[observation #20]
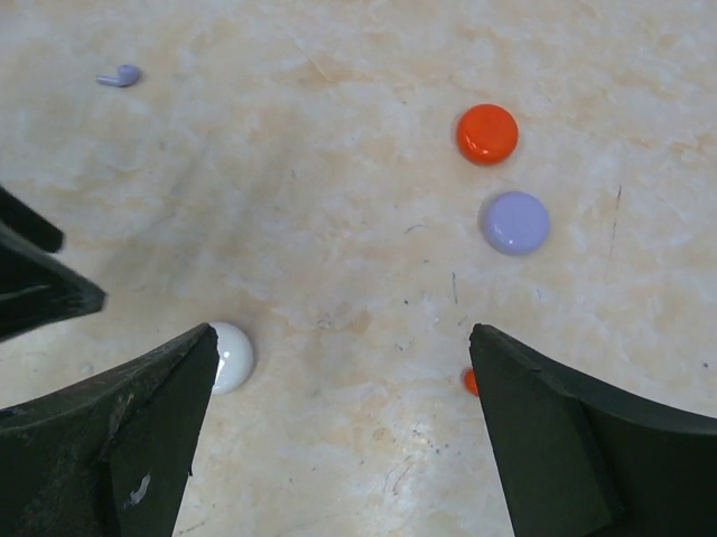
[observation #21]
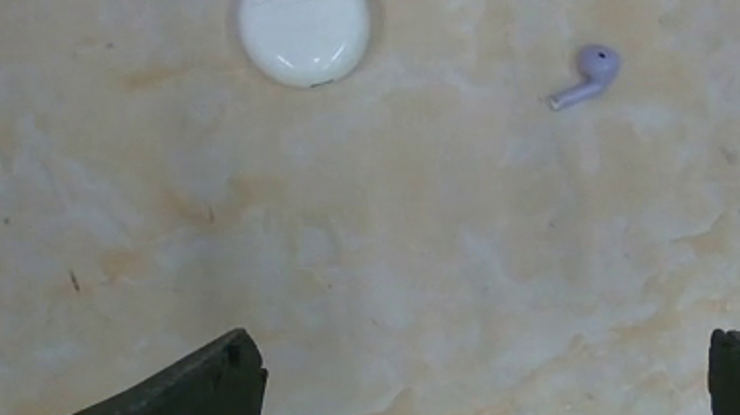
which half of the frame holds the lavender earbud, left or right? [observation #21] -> Right.
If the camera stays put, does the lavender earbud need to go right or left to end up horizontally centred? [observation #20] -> Right.
